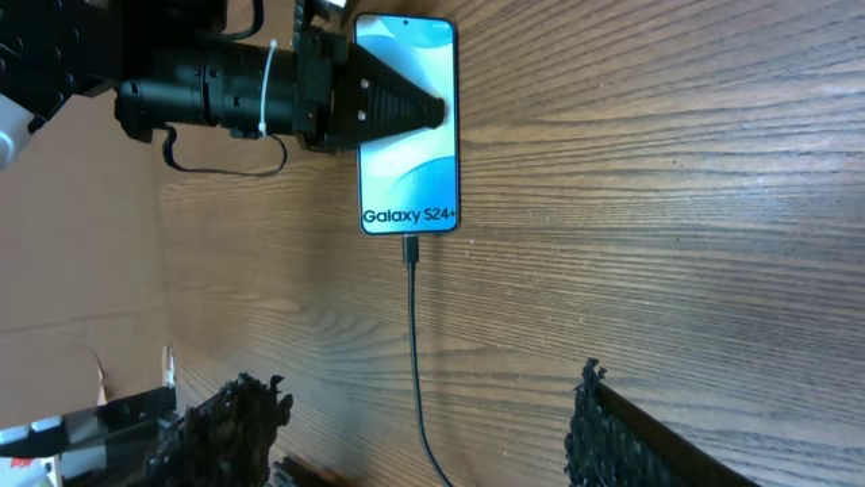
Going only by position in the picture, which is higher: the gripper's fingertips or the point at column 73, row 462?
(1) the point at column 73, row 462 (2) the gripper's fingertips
2
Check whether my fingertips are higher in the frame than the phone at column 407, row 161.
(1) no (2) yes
1
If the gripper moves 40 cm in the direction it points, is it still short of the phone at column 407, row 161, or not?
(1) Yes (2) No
2
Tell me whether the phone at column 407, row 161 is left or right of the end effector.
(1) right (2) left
2
